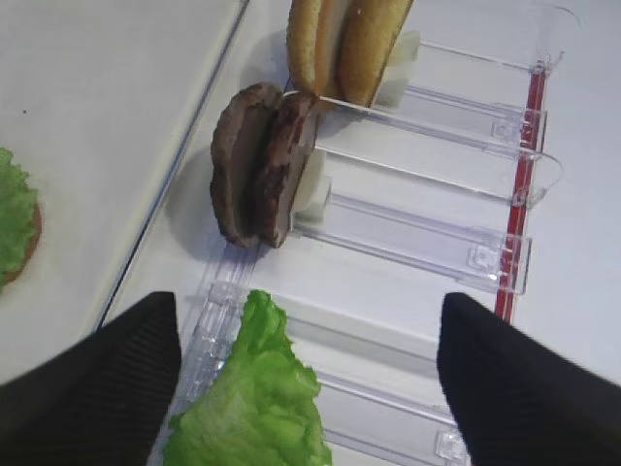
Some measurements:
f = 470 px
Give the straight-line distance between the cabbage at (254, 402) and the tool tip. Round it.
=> 0.10 metres.
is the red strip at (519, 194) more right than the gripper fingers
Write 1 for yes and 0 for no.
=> 1
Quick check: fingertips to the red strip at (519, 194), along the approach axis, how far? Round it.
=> 0.20 metres.
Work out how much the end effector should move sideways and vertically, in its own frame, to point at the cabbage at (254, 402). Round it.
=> 0.02 metres to the left; 0.08 metres down.
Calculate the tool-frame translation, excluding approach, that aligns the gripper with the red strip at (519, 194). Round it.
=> 0.14 metres to the right; 0.04 metres down.
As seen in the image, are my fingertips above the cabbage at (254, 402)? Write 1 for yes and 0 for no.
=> 1.
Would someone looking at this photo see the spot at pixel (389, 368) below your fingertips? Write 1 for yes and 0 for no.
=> 1.
